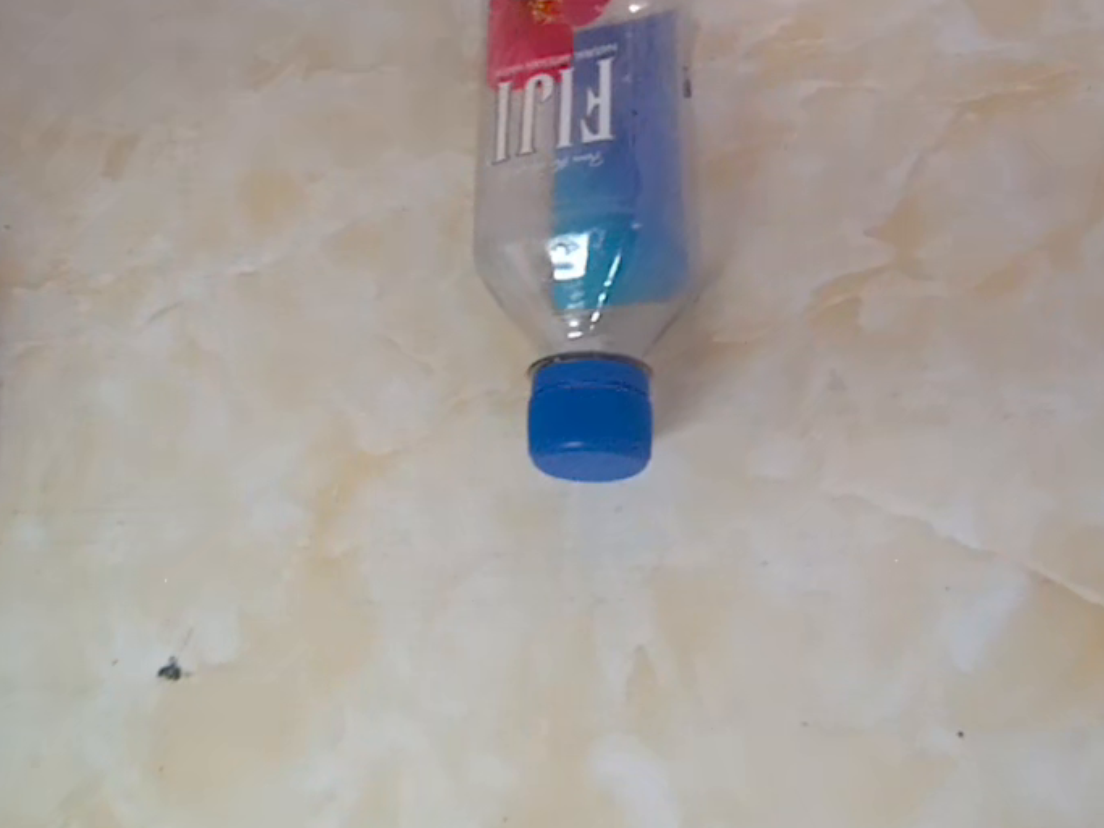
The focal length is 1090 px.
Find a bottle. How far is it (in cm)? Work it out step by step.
Location: (589, 26)
Edges: (479, 168), (685, 164)
Size in the image = sqrt((685 - 479)^2 + (168 - 164)^2) = 206 px
Actual size: about 5.3 cm
Distance = focal length * actual size / size in the image = 1090 * 5.3 / 206 = 28.0 cm
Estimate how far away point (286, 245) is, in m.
0.364
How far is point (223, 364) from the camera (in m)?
0.356
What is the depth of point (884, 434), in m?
0.272
